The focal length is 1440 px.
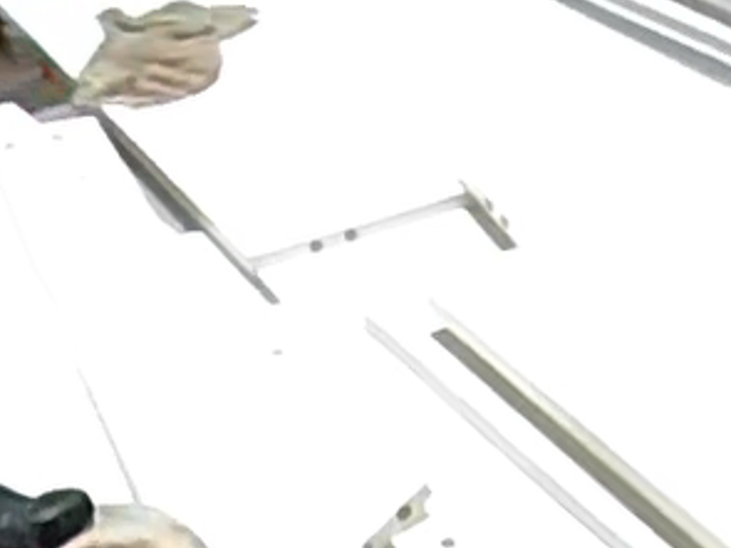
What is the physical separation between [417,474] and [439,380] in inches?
4.20

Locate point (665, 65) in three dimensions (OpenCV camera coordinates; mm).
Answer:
(286, -196, 1393)

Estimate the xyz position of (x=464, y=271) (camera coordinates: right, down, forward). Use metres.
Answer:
(0.076, -0.001, 1.109)

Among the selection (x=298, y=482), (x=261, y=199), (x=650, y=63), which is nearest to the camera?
(x=298, y=482)

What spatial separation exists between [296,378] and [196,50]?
53.9 centimetres

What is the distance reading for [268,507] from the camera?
2.760 feet

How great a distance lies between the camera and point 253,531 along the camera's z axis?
2.670ft

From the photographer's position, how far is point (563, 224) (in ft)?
3.756

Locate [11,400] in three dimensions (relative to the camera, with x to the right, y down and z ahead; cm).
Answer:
(-23.4, 8.4, 94.8)

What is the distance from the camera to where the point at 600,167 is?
121.9cm

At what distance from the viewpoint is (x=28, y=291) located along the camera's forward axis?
108.6 centimetres

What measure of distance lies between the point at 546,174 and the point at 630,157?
0.078 metres

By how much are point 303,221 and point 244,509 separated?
1.297 ft

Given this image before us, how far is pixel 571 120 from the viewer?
1.304m

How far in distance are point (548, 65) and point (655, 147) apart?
217 mm

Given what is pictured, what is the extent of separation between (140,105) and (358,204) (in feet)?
0.974

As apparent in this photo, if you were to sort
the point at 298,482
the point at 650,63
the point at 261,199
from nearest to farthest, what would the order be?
the point at 298,482 < the point at 261,199 < the point at 650,63

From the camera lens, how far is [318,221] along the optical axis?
3.908 feet

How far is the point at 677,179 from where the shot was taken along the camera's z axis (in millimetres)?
1180

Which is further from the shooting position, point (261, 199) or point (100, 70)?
point (100, 70)

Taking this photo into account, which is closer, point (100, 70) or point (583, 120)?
point (583, 120)

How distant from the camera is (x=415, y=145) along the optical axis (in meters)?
1.291

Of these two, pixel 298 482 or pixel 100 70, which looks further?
pixel 100 70
